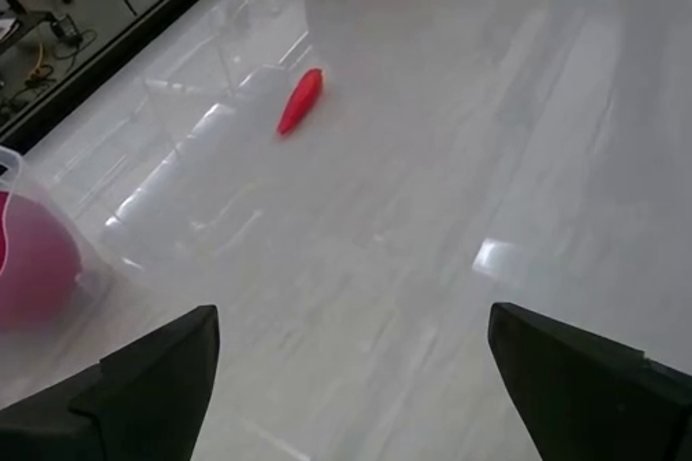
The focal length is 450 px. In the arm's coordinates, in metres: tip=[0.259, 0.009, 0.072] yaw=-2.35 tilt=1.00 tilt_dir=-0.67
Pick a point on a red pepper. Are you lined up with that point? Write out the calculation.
Red pepper: at (308, 90)
Spot straight below the gripper: (374, 433)
Error right in the image ≈ -0.025 m
Error up in the image ≈ 0.226 m
Image right, in the arm's axes = (cos(yaw), sin(yaw)) = (cos(-2.35), sin(-2.35)) = (-0.703, -0.711)
Image up, in the arm's axes = (-sin(yaw), cos(yaw)) = (0.711, -0.703)
Move = error right · image right + error up · image up = -0.025 · (-0.703, -0.711) + 0.226 · (0.711, -0.703) = (0.178, -0.141) m
Goal = tip + move = (0.259, 0.009) + (0.178, -0.141) = (0.437, -0.132) m
Distance to move = √(0.178² + (-0.141)²) = 0.227 m
Lined up (within 0.02 m)? 0.227 ≥ 0.02, so no
